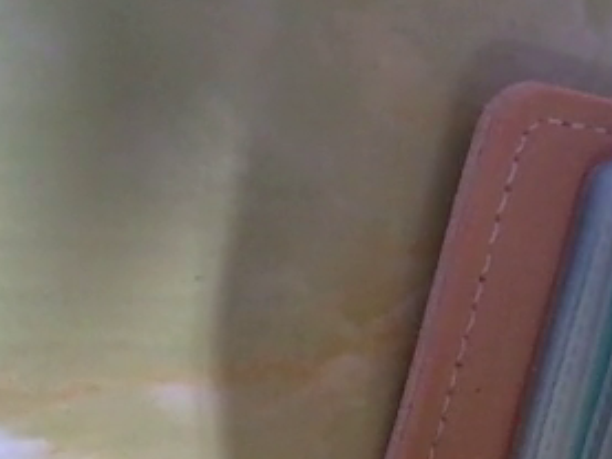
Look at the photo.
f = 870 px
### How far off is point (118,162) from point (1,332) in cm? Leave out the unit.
1.5

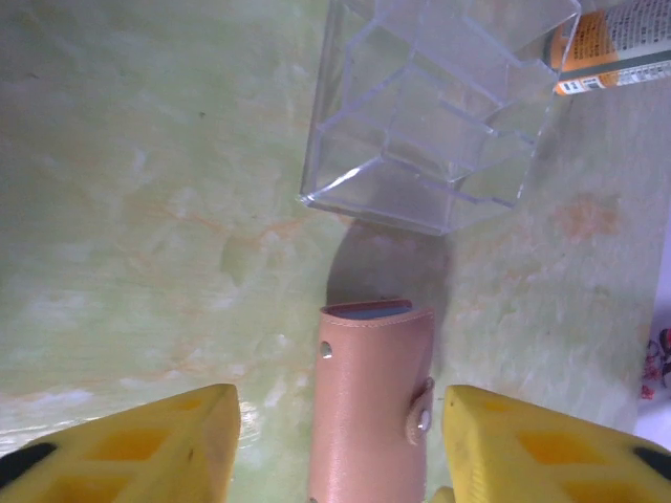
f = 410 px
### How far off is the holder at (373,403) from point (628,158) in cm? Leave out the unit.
44.7

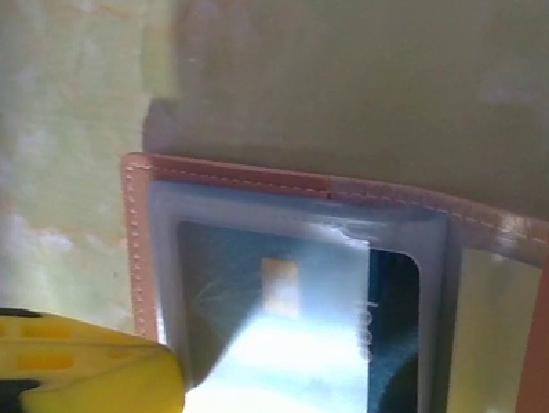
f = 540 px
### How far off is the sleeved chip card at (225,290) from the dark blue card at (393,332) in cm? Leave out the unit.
3.7

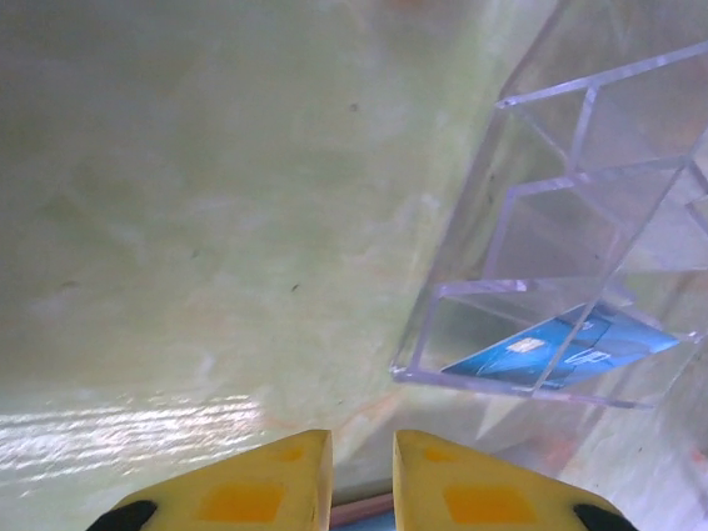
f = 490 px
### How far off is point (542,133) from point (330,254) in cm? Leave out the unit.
9.4

